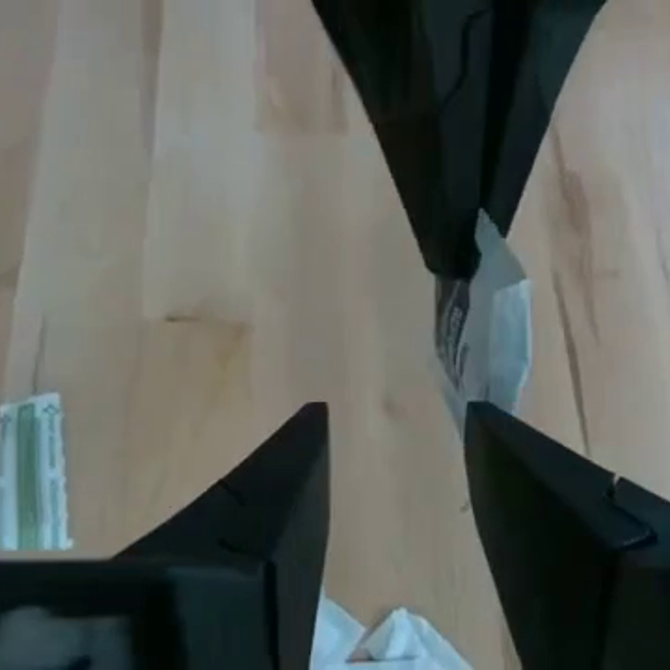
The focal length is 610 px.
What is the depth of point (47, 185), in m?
0.25
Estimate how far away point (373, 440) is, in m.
0.23
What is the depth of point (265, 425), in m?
0.23
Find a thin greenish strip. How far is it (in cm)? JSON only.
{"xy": [26, 417], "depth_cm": 21.4}
